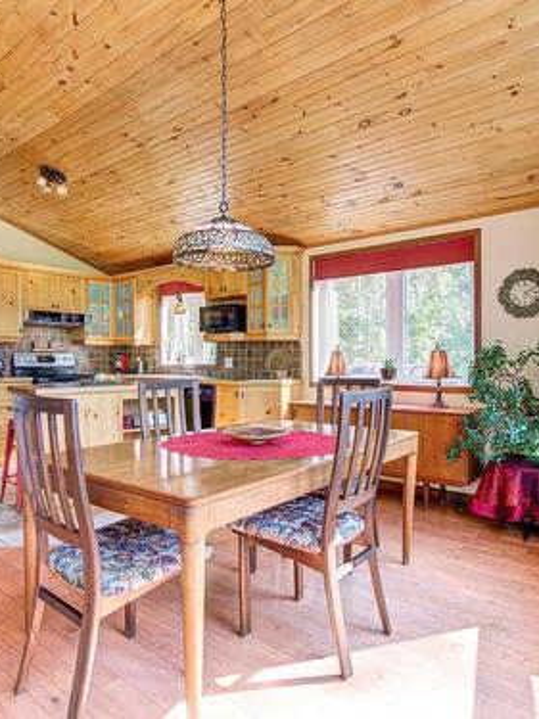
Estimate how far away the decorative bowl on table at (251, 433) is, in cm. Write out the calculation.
Edges: (222, 431), (289, 431)
Real size ≈ 32.6 cm
Apparent size = 289 − 222 = 67 px
Focal length ≈ 510 px
Depth = focal length × real size / apparent size = 510 × 32.6 / 67 = 248.1 cm
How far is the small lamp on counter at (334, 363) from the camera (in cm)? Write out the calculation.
Edges: (339, 346), (332, 377)
Real size ≈ 26.8 cm
Apparent size = √((339 − 332)² + (377 − 346)²) = 32 px
Depth = focal length × real size / apparent size = 510 × 26.8 / 32 = 427.1 cm
